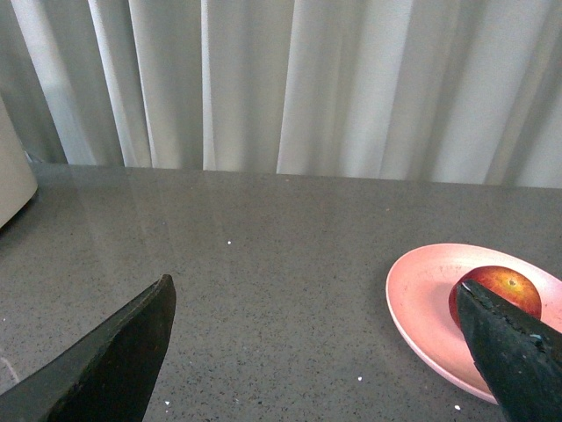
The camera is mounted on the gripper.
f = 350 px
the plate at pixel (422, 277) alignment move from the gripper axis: 6.9 in to the right, then 8.9 in down
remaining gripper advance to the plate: 10.8 in
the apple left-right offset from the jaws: 8.6 in to the right
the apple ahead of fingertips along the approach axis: 7.3 in
